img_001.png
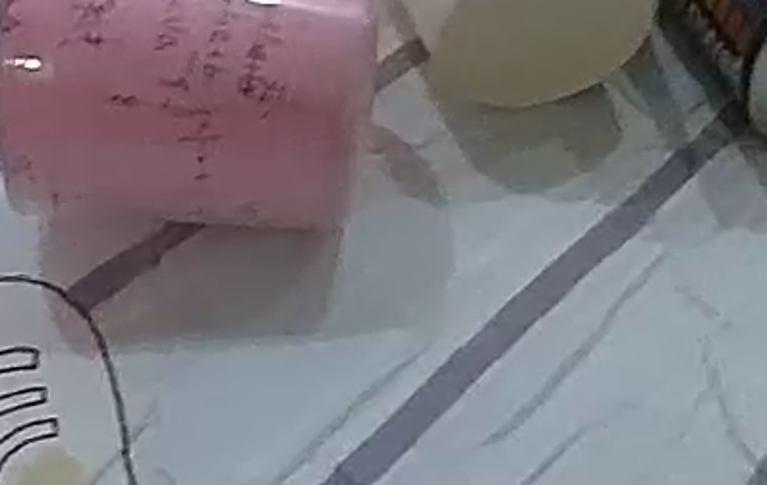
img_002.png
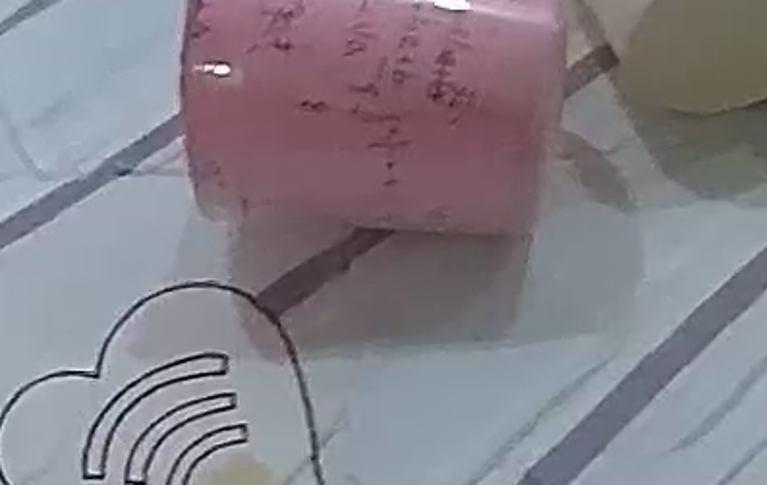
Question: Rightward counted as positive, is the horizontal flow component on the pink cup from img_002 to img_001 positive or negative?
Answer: negative

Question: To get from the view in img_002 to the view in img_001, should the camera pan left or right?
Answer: right

